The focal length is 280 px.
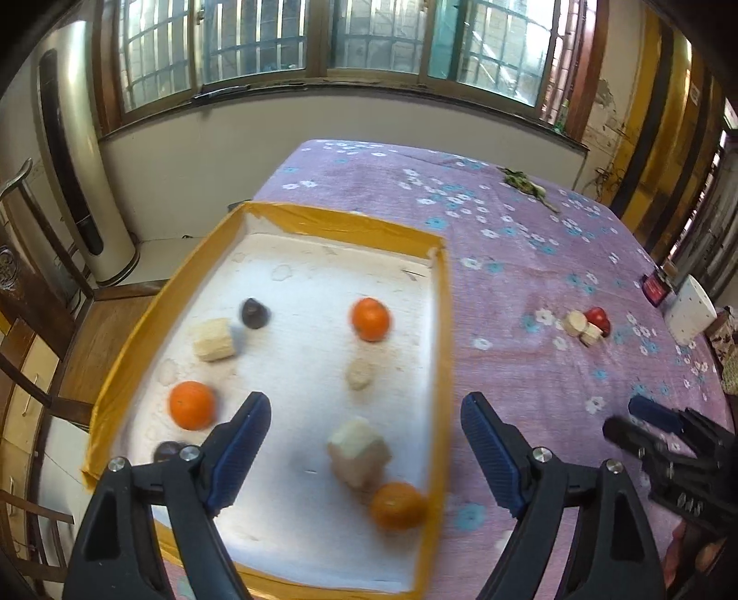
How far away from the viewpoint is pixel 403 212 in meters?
0.380

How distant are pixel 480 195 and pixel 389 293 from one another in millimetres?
327

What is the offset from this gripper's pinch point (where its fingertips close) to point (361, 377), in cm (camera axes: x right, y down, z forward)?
(-0.2, 0.8, 7.1)

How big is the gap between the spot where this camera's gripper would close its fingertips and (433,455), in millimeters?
75

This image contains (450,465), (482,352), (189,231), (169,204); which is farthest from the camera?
(189,231)

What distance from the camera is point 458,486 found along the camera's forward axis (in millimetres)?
166

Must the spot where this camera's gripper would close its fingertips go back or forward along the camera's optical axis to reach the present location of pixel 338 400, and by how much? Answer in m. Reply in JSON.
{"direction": "forward", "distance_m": 0.069}

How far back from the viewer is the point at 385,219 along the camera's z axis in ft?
1.201

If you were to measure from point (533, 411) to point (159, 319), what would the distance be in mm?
324

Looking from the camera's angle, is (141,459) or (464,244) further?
(464,244)

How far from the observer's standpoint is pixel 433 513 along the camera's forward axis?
12.9cm

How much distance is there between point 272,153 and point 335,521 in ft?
4.610

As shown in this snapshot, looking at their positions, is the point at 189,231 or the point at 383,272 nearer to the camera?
the point at 383,272

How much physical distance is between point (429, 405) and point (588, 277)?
0.349 m

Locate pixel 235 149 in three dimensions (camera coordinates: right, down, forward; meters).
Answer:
(-0.625, -0.817, 1.094)

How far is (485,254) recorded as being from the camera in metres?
0.334

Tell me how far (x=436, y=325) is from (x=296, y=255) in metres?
0.161

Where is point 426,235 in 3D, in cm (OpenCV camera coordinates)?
(6.4, -8.5, 27.9)

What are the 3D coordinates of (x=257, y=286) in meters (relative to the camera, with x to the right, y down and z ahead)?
(-0.103, -0.030, 0.258)

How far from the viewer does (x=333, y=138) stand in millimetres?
1082

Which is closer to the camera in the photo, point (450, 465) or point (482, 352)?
point (450, 465)

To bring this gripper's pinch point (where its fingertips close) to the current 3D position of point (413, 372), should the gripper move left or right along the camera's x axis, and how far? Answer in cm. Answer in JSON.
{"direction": "right", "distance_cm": 4.0}

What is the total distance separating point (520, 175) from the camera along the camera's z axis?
0.515 metres

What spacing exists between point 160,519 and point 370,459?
0.512 feet

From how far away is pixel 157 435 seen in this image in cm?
15.6

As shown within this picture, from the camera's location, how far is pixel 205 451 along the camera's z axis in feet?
0.231

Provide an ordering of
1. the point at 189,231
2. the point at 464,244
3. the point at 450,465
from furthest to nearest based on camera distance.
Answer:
the point at 189,231 → the point at 464,244 → the point at 450,465
